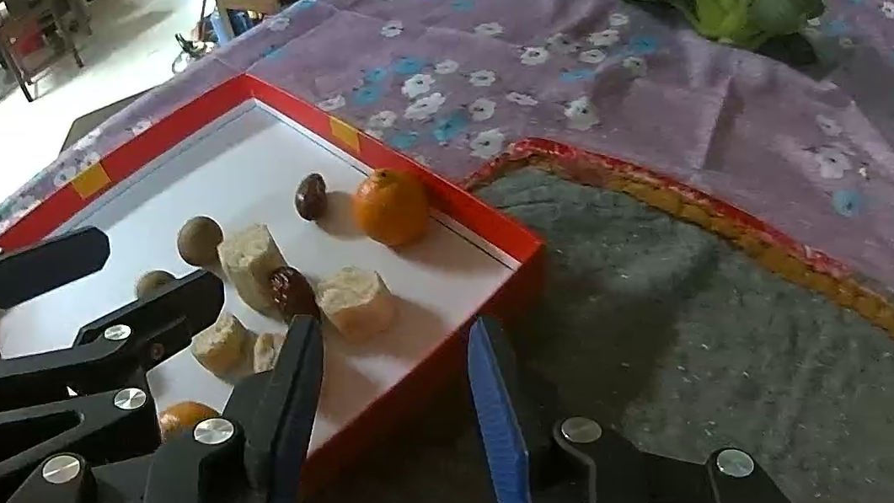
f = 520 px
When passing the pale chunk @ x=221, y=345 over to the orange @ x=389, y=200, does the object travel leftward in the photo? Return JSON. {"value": "no"}
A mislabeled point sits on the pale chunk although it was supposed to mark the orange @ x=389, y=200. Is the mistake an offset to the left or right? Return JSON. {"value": "left"}
